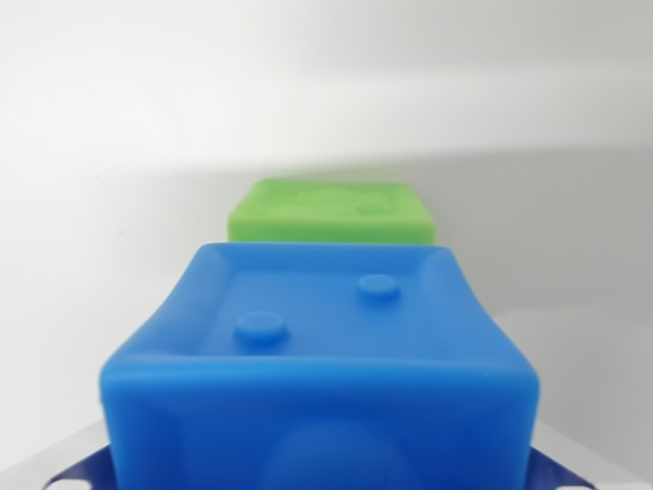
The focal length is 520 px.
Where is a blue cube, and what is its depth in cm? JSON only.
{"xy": [296, 366], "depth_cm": 6.9}
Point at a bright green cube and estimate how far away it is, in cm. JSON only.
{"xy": [280, 209], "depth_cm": 14.1}
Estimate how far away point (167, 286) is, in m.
0.187
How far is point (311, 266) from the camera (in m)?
0.102
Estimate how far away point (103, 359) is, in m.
0.195
